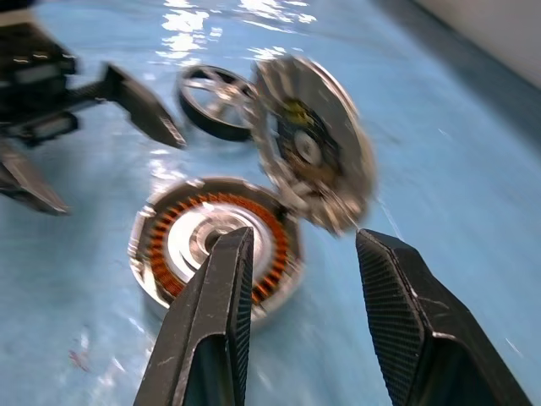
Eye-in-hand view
the point at <122, 73> depth estimate = 0.205 m
the point at <129, 337> distance from the point at <54, 256> = 0.070 m
sensor-to-point at <175, 161> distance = 0.267 m
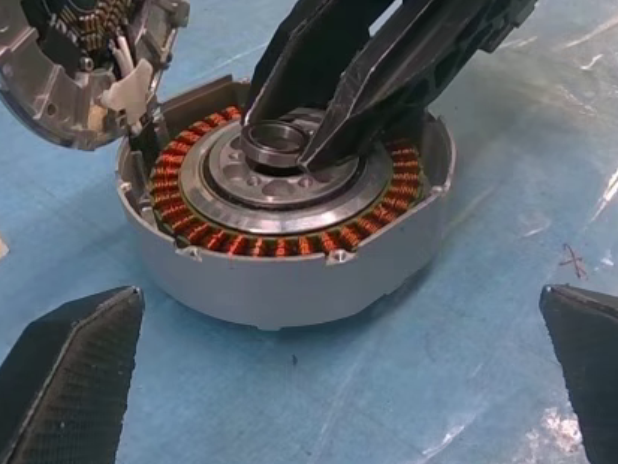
the point at <286, 413> depth estimate = 0.141 m
the point at <502, 303> distance from the point at <286, 413> = 0.068 m
sensor-to-point at <306, 312> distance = 0.146 m
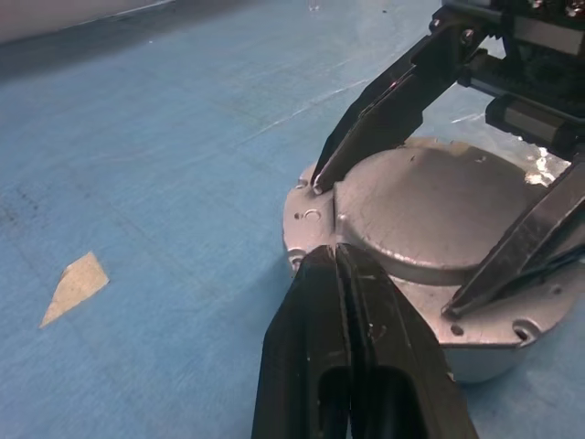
the point at <297, 66> depth estimate = 0.326 m
the point at <297, 66> distance from the point at <550, 381> = 0.297 m
sensor-to-point at <551, 307> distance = 0.093 m
